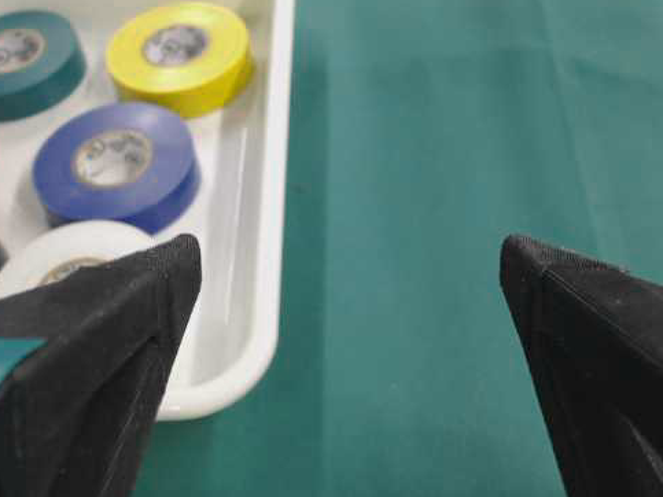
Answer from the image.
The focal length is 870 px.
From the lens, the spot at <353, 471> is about 316 mm away.
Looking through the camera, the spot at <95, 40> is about 484 mm away.
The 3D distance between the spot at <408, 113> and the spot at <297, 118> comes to 55 mm.
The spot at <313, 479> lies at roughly 315 mm from the camera.
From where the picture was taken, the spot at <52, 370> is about 108 mm away.
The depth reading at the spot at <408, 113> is 431 mm.
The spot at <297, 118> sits 435 mm from the camera.
